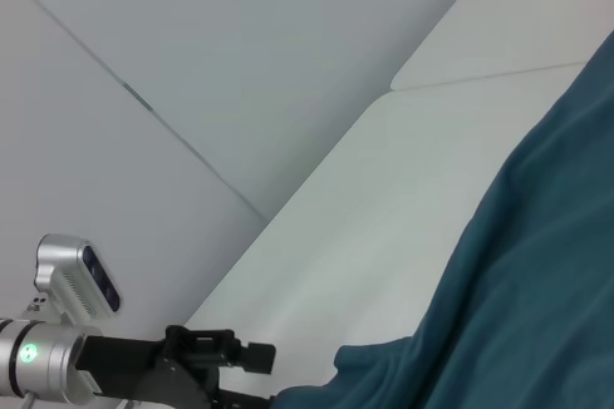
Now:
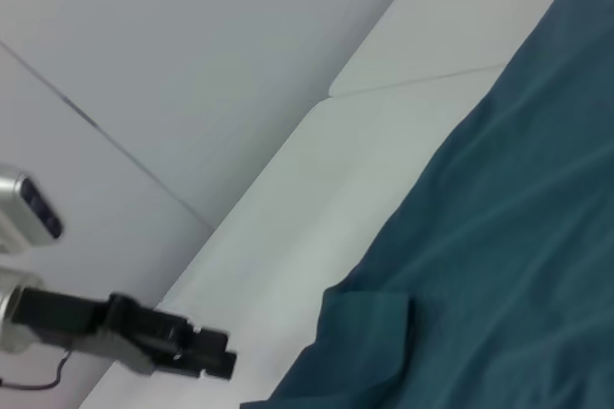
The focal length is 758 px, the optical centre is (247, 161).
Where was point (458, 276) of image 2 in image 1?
[534, 279]
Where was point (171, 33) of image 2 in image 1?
[233, 23]
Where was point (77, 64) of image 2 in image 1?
[139, 52]
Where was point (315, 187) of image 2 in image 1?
[376, 183]
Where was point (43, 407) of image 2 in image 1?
hidden
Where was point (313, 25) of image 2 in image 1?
[376, 18]
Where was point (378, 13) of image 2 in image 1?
[444, 7]
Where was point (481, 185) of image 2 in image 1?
[559, 186]
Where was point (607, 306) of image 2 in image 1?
out of view
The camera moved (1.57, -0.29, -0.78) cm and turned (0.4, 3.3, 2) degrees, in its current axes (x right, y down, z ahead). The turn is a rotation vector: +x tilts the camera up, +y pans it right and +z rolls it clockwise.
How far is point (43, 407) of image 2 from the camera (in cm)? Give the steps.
Same point in image 1: hidden, so can't triangulate
Depth ≈ 85.2 cm
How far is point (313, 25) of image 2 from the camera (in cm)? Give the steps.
Same point in image 1: (376, 18)
Lens distortion: small
Corrected for the turn = (376, 18) rotated by (-0.4, -3.3, -2) degrees = (326, 21)
Disparity in x = 326 - 313 = 13 px
Pixels from centre = 326 - 247 = 79 px
Depth = (focal length · move right - pixels from centre · move ahead) / disparity = (758 · 1.57 - 79 · (-0.78)) / 13 = (1190.06 - (-61.62)) / 13 = 1251.68 / 13 = 96.3 cm
